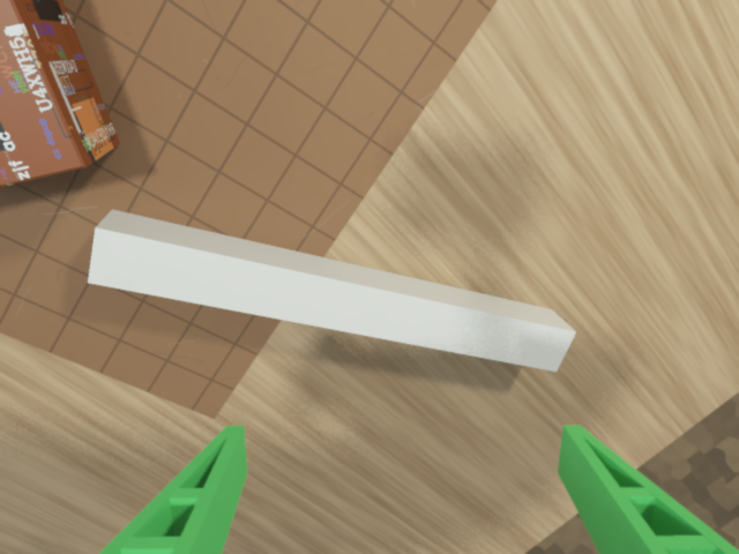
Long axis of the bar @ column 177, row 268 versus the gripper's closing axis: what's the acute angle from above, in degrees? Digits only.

17

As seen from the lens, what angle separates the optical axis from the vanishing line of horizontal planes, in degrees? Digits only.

64

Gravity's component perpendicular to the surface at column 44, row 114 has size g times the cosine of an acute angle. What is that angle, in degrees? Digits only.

0

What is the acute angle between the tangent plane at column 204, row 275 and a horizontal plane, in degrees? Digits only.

0

